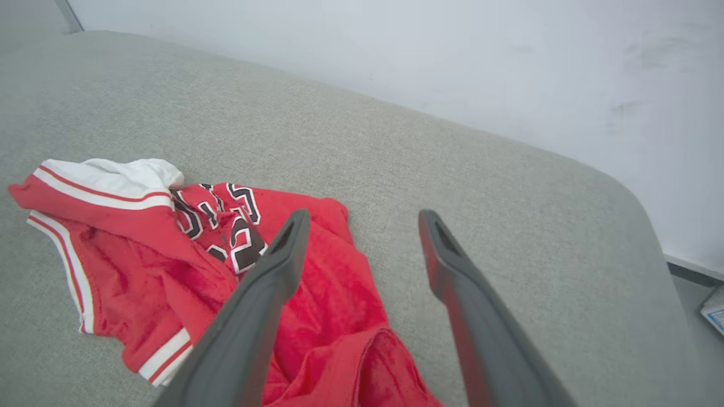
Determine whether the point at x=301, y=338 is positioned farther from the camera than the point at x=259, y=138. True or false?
false

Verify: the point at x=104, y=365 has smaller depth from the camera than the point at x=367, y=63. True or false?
true

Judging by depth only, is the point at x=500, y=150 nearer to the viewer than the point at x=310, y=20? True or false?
true

